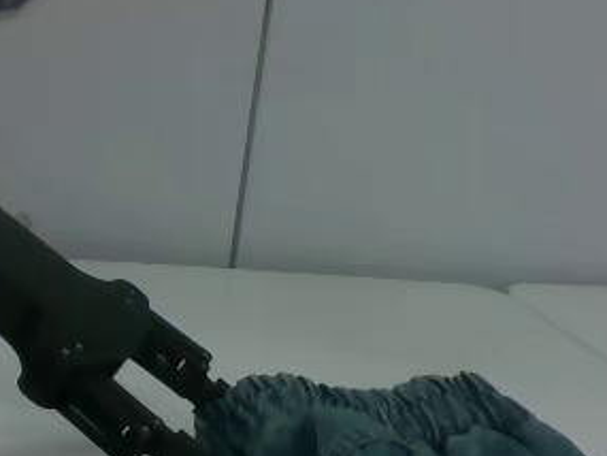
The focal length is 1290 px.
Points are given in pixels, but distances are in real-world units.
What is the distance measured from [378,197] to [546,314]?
13.8cm

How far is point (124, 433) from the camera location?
0.469 m

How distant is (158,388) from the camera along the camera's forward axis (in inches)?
25.13

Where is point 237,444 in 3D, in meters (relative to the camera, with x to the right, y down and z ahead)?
(-0.026, 0.087, 0.512)

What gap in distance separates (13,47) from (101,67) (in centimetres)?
5.5

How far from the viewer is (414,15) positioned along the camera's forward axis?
84.9cm

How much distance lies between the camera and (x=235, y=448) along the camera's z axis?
0.515m

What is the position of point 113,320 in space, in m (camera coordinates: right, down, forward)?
(-0.070, 0.034, 0.475)

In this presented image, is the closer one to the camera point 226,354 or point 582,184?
point 226,354

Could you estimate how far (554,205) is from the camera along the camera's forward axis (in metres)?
0.928

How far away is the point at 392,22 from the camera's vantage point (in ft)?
2.778

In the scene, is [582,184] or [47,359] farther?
[582,184]

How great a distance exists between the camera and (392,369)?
0.723m

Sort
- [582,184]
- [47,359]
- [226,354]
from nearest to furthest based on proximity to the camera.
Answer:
[47,359] < [226,354] < [582,184]

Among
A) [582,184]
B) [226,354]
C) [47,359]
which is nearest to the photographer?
[47,359]

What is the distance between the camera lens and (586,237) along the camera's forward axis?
945 mm

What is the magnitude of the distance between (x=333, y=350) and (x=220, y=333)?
0.065m

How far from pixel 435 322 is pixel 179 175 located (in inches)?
7.54

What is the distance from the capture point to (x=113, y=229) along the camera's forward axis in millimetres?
845

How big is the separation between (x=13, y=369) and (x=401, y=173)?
346 mm

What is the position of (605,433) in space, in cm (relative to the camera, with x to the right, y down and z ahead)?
(15.6, 10.7, 67.5)

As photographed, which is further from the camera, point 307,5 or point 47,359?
point 307,5

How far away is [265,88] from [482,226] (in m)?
0.192
